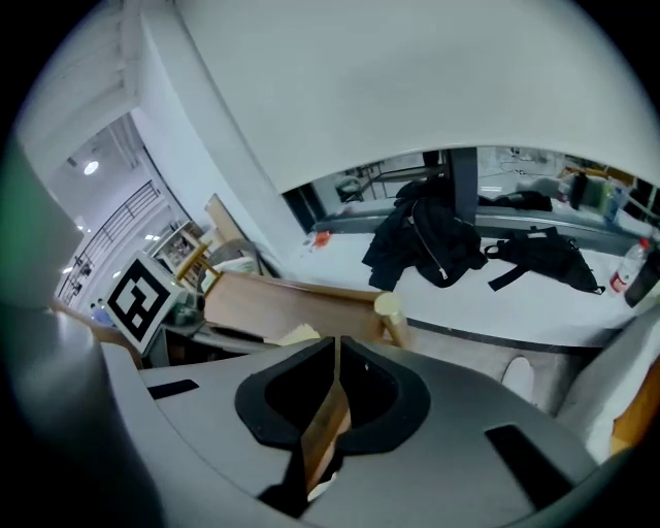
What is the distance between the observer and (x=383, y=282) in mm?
556

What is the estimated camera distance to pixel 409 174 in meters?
1.135

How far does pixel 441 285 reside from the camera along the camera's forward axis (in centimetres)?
44.6

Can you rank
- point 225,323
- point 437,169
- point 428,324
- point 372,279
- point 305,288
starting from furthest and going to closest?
point 437,169 → point 372,279 → point 428,324 → point 225,323 → point 305,288

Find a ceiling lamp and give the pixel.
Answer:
(90, 166)

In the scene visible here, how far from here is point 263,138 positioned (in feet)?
1.911

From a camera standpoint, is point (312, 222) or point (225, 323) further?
point (312, 222)

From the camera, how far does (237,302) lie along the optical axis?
1.144 ft

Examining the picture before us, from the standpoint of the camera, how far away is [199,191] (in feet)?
3.228

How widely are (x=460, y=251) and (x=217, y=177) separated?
1158mm

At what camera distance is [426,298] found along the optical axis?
1.487ft

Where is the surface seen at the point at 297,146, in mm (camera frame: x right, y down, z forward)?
(-162, -478, 547)

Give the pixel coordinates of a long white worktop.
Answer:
(485, 303)

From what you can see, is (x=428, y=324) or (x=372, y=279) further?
(x=372, y=279)

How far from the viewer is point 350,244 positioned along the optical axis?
82.0cm

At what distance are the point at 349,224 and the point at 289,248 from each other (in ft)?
1.356

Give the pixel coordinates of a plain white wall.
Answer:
(361, 93)

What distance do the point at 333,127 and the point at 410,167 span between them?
3.843 feet

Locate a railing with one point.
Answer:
[129,221]

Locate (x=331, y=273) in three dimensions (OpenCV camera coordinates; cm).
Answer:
(-2.5, 5.2, 73.4)

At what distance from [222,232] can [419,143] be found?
1.670m
